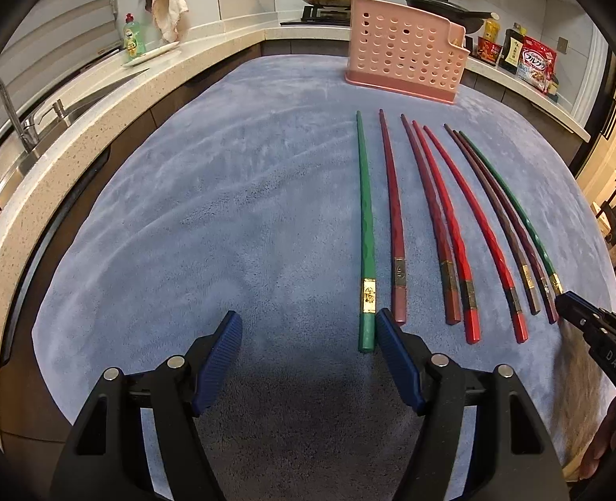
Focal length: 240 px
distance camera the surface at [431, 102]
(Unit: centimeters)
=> 28.7 cm
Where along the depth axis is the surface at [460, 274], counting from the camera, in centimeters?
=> 13.4 cm
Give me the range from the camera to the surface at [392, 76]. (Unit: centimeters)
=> 27.7 cm
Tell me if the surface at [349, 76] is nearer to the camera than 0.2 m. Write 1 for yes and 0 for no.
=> 0
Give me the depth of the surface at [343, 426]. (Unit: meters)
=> 0.094 m
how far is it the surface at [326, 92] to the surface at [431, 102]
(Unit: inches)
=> 6.5 in
